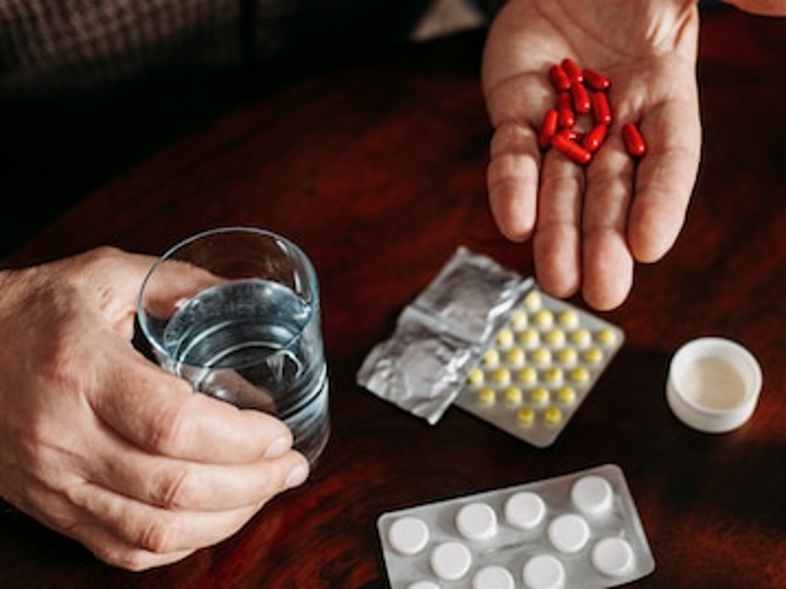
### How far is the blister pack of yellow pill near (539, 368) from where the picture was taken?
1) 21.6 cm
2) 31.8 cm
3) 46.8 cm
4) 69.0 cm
4) 69.0 cm

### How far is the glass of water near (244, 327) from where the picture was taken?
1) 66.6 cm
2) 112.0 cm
1) 66.6 cm

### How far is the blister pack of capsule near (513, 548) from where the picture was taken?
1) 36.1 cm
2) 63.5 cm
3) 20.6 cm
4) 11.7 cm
2) 63.5 cm

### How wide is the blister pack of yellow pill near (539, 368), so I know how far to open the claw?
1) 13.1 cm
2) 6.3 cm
2) 6.3 cm

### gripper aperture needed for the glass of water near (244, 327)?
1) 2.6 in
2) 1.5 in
1) 2.6 in

